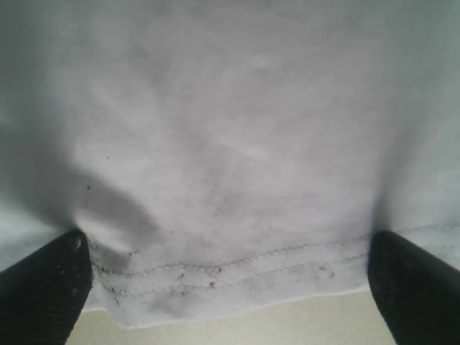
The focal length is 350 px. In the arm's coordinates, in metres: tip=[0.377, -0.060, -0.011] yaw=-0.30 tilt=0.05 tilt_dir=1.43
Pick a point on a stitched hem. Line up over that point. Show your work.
Stitched hem: pixel (230, 276)
Where the gripper would land: (233, 251)
Error right in the image ≈ -0.001 m
Error up in the image ≈ -0.009 m
Image right, in the arm's axes = (cos(yaw), sin(yaw)) = (cos(-0.30), sin(-0.30)) = (0.955, -0.296)
Image up, in the arm's axes = (-sin(yaw), cos(yaw)) = (0.296, 0.955)
Move = error right * image right + error up * image up = -0.001 * (0.955, -0.296) + (-0.009) * (0.296, 0.955) = (-0.004, -0.008) m
New position = tip + move = (0.377, -0.060) + (-0.004, -0.008) = (0.373, -0.068) m
Distance to move = sqrt((-0.004)^2 + (-0.008)^2) = 0.009 m
Already lined up (within 0.02 m)? 0.009 < 0.02, so yes
